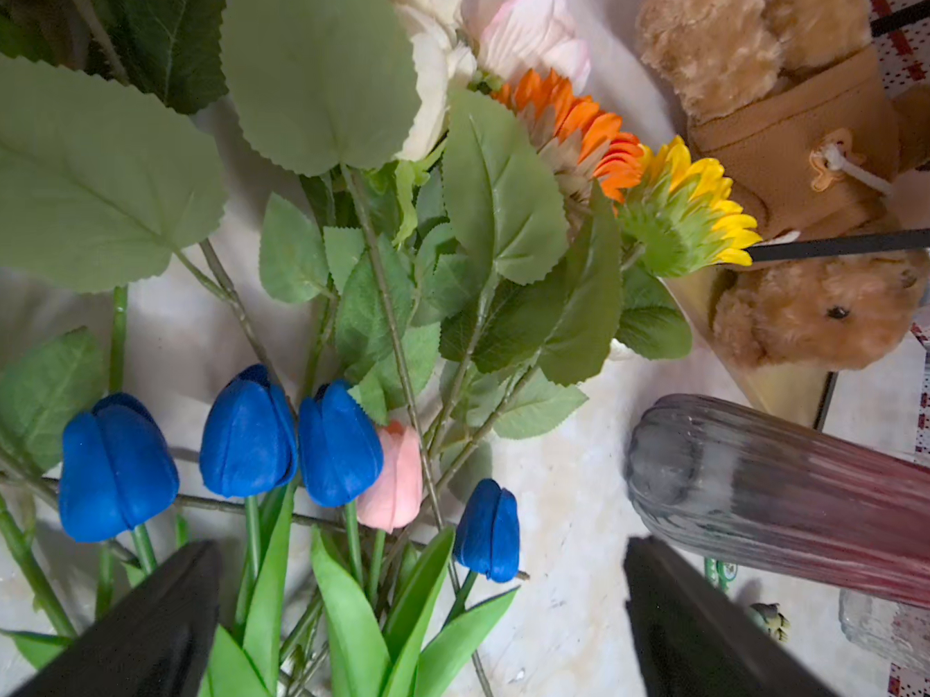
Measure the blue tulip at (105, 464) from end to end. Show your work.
Real size ≈ 3.9 cm
Endpoints: (81, 413), (134, 526)
Apparent size = √((134 - 81)² + (526 - 413)²) = 125 px
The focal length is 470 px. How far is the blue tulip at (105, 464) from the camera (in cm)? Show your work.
Depth = focal length × real size / apparent size = 470 × 3.9 / 125 = 14.7 cm
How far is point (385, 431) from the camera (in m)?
0.214
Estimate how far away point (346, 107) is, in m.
0.178
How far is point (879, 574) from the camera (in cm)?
23.6
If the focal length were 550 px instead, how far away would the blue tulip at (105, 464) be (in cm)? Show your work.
Depth = focal length × real size / apparent size = 550 × 3.9 / 125 = 17.2 cm
